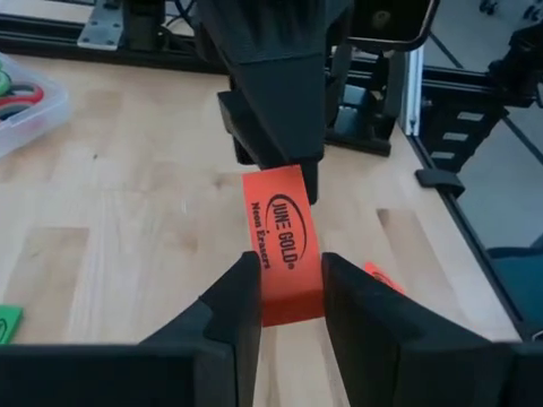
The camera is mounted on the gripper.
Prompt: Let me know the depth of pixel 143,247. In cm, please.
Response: Around 31.1 cm.

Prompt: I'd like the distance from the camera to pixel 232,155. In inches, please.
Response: Maybe 16.3 in.

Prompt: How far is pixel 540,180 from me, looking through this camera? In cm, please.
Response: Estimated at 197.2 cm.

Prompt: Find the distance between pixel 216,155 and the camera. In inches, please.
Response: 16.1 in, roughly.

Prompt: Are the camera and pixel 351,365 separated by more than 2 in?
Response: Yes.

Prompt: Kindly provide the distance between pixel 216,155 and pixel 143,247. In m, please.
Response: That's roughly 0.142 m.

